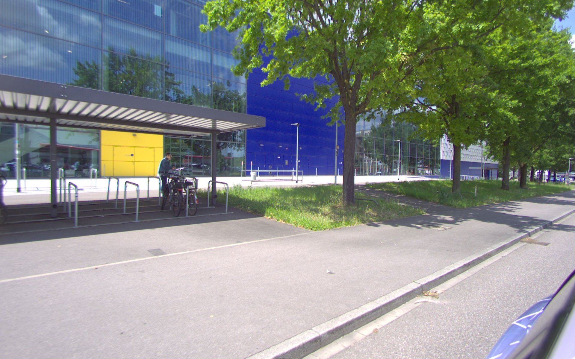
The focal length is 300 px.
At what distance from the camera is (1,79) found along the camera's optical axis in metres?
4.74

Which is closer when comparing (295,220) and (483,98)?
(295,220)

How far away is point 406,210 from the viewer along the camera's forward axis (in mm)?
10883

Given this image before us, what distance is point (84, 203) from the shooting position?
9.18 m

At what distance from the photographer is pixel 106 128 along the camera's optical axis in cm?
1003

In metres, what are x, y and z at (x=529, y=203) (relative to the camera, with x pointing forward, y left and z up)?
(16.04, -13.25, -1.42)

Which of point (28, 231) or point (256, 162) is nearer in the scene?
point (28, 231)

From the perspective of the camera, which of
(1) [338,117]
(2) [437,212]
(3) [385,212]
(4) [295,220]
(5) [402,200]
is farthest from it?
(5) [402,200]

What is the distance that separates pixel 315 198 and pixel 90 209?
7905 millimetres

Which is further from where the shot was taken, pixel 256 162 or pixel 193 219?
pixel 256 162

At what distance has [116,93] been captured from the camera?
19.2 ft

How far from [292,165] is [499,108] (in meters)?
19.6

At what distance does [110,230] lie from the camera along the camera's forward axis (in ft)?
19.7

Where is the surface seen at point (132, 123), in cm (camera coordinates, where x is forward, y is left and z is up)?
(823, 418, 140)

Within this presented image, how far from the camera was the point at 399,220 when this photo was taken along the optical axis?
28.4 feet

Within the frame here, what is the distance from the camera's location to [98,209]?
8.20m

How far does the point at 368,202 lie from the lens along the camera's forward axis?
12.7m

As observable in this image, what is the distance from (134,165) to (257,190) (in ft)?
40.0

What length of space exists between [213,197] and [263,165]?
1846cm

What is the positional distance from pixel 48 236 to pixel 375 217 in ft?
25.9

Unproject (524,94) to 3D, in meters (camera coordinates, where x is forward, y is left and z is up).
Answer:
(16.48, -13.38, 4.37)

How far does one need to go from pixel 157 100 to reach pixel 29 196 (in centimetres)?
770

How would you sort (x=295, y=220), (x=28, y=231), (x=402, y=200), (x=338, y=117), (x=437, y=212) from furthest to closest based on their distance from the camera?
(x=402, y=200) > (x=338, y=117) > (x=437, y=212) > (x=295, y=220) > (x=28, y=231)
